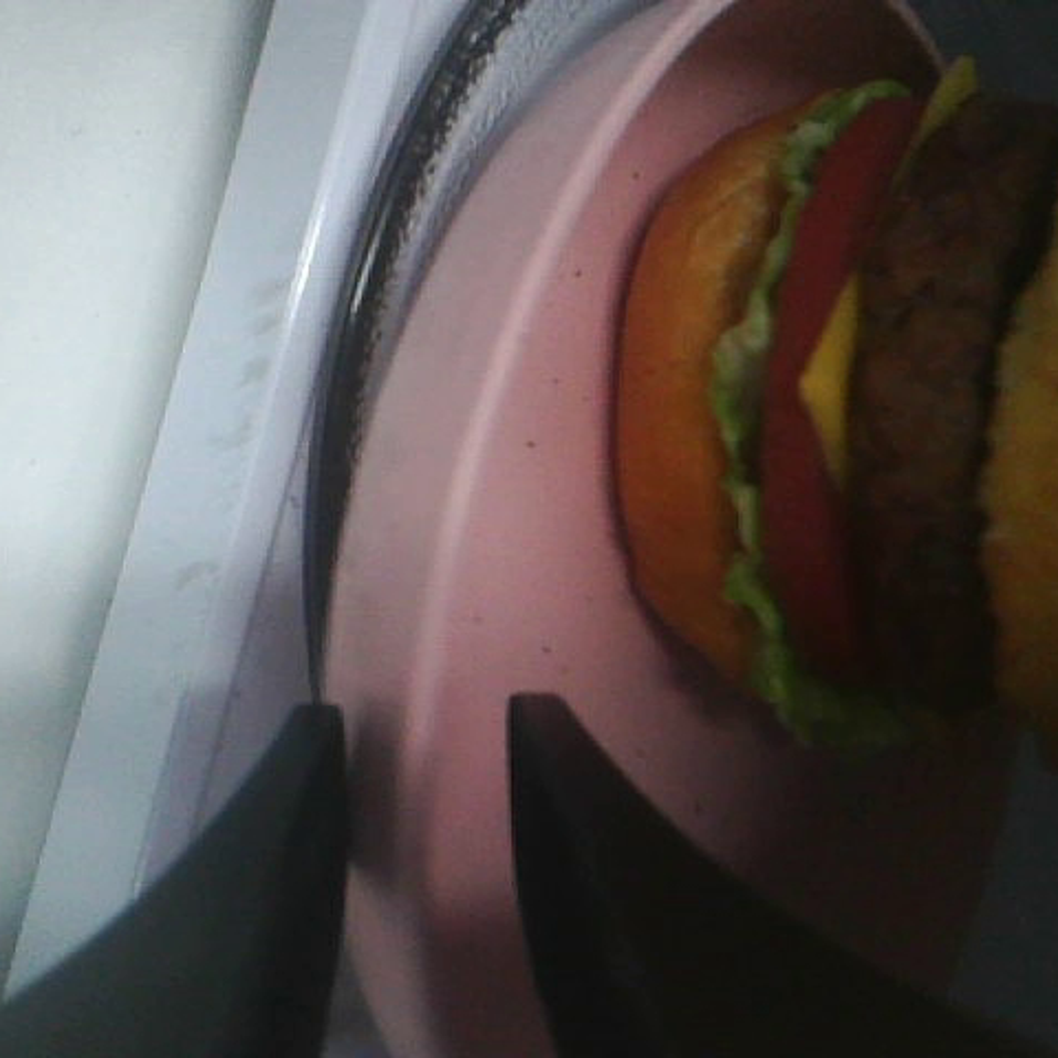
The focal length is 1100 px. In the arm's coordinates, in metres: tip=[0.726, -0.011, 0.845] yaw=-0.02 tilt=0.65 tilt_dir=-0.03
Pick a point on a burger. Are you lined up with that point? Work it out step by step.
Burger: pixel (869, 408)
Where the gripper would land if lowered vertically: (208, 614)
Error right in the image ≈ 0.072 m
Error up in the image ≈ 0.030 m
Image right, in the arm's axes = (cos(yaw), sin(yaw)) = (cos(-0.02), sin(-0.02)) = (1.000, -0.020)
Image up, in the arm's axes = (-sin(yaw), cos(yaw)) = (0.020, 1.000)
Move = error right × image right + error up × image up = 0.072 × (1.000, -0.020) + 0.030 × (0.020, 1.000) = (0.073, 0.029) m
Target = tip + move = (0.726, -0.011) + (0.073, 0.029) = (0.799, 0.018) m
Distance to move = √(0.073² + 0.029²) = 0.079 m
Lined up (within 0.02 m)? 0.079 ≥ 0.02, so no
